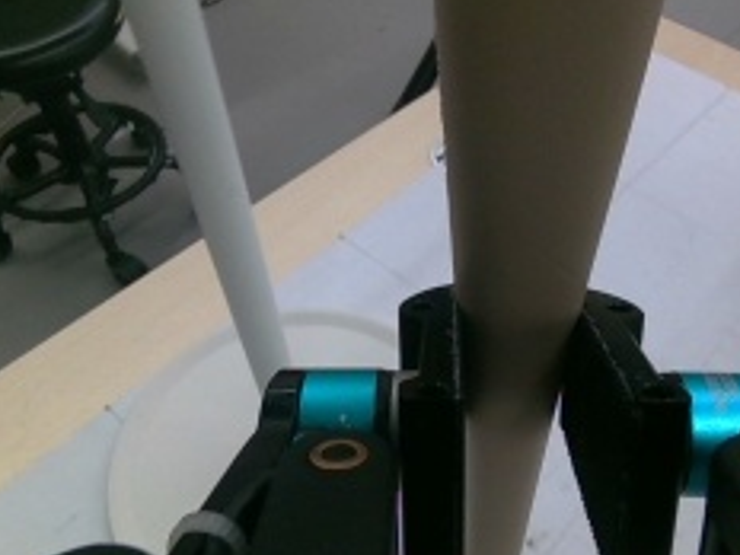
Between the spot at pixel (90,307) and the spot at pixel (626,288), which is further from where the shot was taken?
The spot at pixel (90,307).

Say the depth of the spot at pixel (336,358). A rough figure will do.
0.4m from the camera.

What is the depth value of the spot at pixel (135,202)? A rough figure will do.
It's roughly 1.5m from the lens.

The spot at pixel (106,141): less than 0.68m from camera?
no

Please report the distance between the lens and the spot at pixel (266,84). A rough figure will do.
Somewhere near 1.7m.

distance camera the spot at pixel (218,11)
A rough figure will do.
It's 2.0m away.

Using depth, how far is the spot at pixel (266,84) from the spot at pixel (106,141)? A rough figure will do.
Straight line: 0.4m.

